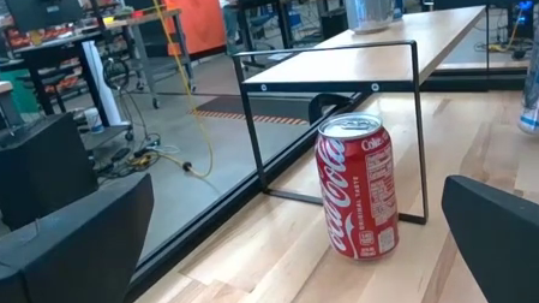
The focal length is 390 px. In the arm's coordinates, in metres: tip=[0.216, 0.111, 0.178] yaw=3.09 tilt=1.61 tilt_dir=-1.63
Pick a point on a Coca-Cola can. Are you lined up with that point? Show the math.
Coca-Cola can: at (354, 156)
Spot straight below the gripper: below the image
Error right in the image ≈ 0.047 m
Error up in the image ≈ 0.188 m
Image right, in the arm's axes = (cos(yaw), sin(yaw)) = (cos(3.09), sin(3.09)) = (-0.999, 0.052)
Image up, in the arm's axes = (-sin(yaw), cos(yaw)) = (-0.052, -0.999)
Move = error right × image right + error up × image up = 0.047 × (-0.999, 0.052) + 0.188 × (-0.052, -0.999) = (-0.057, -0.185) m
Target = tip + move = (0.216, 0.111) + (-0.057, -0.185) = (0.159, -0.074) m
Distance to move = √((-0.057)² + (-0.185)²) = 0.194 m
Lined up (within 0.02 m)? 0.194 ≥ 0.02, so no
